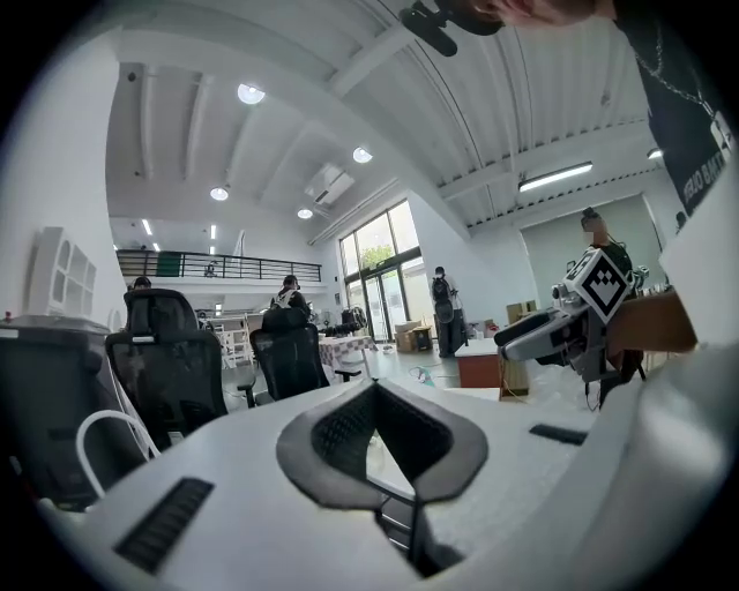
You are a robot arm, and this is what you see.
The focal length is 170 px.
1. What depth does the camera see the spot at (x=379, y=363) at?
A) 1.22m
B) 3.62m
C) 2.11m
B
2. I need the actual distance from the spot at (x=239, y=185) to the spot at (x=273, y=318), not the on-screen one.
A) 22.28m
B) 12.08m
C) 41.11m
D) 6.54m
D
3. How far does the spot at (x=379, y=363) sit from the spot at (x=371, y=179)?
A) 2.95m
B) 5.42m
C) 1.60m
B
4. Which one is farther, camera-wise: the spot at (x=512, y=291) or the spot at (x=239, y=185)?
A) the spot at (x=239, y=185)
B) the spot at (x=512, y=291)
A
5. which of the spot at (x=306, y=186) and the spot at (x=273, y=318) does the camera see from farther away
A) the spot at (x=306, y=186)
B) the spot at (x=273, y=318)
A
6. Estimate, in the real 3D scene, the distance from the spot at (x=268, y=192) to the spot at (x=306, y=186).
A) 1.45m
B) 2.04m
A
